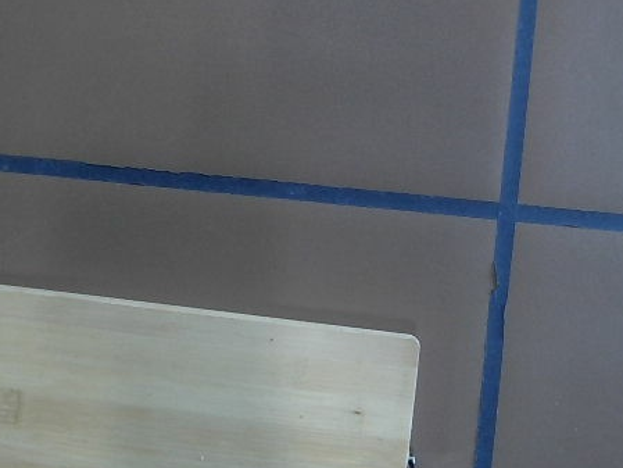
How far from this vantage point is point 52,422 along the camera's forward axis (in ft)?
1.166

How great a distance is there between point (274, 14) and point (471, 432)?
0.875 feet

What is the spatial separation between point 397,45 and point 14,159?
0.766ft

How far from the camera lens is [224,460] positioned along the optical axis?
1.166ft

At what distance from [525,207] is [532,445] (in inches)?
5.33

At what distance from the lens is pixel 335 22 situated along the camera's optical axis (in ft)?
1.219

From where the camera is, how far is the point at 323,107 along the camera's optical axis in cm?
37.1

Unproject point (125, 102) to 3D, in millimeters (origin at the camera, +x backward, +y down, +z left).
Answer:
(-372, -77, 109)

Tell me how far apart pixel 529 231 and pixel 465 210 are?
3.9 cm

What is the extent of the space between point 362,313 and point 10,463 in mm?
211

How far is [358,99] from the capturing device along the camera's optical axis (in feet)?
1.217

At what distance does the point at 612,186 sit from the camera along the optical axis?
14.53 inches

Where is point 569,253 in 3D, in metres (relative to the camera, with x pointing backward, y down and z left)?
(-0.369, 0.011, -0.149)

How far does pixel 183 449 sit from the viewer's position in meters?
0.355

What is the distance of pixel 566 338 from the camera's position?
369mm

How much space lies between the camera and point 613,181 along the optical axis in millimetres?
369

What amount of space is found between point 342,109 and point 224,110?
0.069m

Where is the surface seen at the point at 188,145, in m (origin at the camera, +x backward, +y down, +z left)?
(-0.371, -0.052, 0.072)
